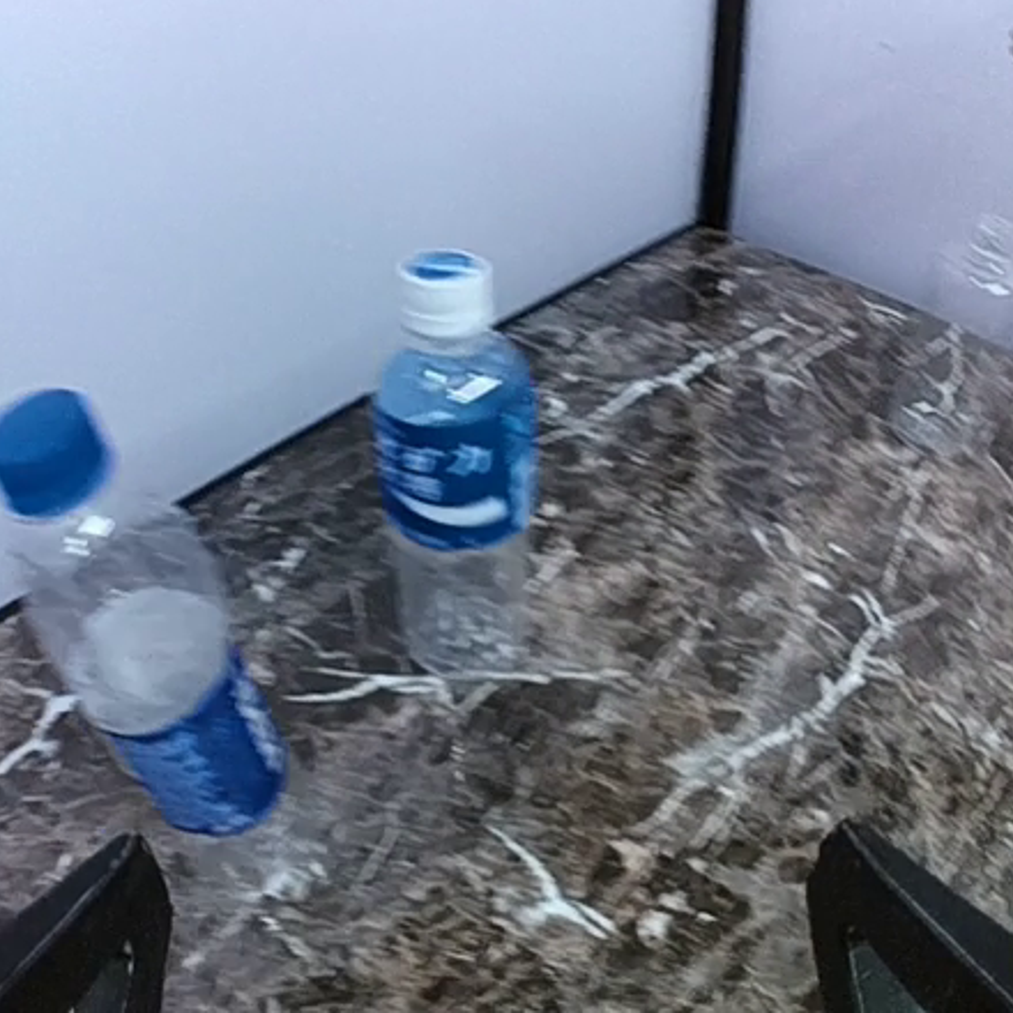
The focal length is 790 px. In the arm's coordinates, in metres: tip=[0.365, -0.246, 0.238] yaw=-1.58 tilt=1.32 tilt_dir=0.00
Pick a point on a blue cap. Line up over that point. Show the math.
Blue cap: pixel (44, 447)
Spot straight below the gripper: below the image
Error right in the image ~ -0.102 m
Error up in the image ~ 0.093 m
Image right, in the arm's axes = (cos(yaw), sin(yaw)) = (cos(-1.58), sin(-1.58)) = (-0.009, -1.000)
Image up, in the arm's axes = (-sin(yaw), cos(yaw)) = (1.000, -0.009)
Move = error right * image right + error up * image up = -0.102 * (-0.009, -1.000) + 0.093 * (1.000, -0.009) = (0.094, 0.101) m
New position = tip + move = (0.365, -0.246) + (0.094, 0.101) = (0.459, -0.145) m
Distance to move = sqrt(0.094**2 + 0.101**2) = 0.138 m
Lined up to begin with (within 0.02 m)? 0.138 >= 0.02, so no
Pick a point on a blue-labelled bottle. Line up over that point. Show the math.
Blue-labelled bottle: pixel (454, 401)
Spot straight below the gripper: below the image
Error right in the image ~ -0.014 m
Error up in the image ~ 0.203 m
Image right, in the arm's axes = (cos(yaw), sin(yaw)) = (cos(-1.58), sin(-1.58)) = (-0.009, -1.000)
Image up, in the arm's axes = (-sin(yaw), cos(yaw)) = (1.000, -0.009)
Move = error right * image right + error up * image up = -0.014 * (-0.009, -1.000) + 0.203 * (1.000, -0.009) = (0.203, 0.012) m
New position = tip + move = (0.365, -0.246) + (0.203, 0.012) = (0.568, -0.234) m
Distance to move = sqrt(0.203**2 + 0.012**2) = 0.203 m
Lined up to begin with (within 0.02 m)? 0.203 >= 0.02, so no
